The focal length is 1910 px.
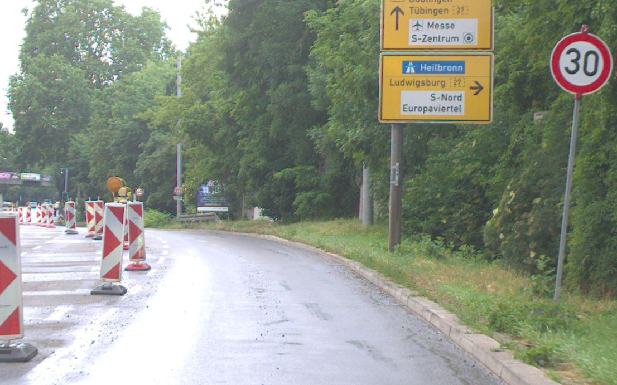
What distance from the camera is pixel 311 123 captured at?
7246 centimetres

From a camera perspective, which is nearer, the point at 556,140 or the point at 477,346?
the point at 477,346

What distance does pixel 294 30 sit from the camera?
7007 cm

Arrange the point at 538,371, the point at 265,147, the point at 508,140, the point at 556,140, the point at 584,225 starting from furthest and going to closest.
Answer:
the point at 265,147, the point at 508,140, the point at 556,140, the point at 584,225, the point at 538,371

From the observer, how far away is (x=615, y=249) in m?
27.2

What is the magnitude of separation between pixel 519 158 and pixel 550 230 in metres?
9.10

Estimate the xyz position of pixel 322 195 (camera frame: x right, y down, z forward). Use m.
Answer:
(0.50, 0.11, 68.12)

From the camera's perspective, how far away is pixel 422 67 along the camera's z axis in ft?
126

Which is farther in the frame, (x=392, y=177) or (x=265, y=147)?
(x=265, y=147)

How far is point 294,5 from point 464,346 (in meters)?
51.7

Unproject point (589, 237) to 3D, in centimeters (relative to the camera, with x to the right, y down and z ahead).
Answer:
(495, 78, 3359)

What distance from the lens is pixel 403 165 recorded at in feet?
185

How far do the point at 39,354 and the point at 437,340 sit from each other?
4118mm

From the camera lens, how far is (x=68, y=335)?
62.1 feet

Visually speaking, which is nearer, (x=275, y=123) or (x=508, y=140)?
(x=508, y=140)

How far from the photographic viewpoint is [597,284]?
27579mm

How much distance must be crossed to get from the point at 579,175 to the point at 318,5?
35487mm

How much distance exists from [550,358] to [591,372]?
0.57 meters

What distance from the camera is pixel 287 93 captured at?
239 feet

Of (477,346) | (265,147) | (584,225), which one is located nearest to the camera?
(477,346)

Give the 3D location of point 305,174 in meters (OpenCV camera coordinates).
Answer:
(-0.09, -0.69, 74.22)

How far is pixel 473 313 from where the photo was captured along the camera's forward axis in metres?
19.9

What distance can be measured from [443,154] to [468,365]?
32.6m
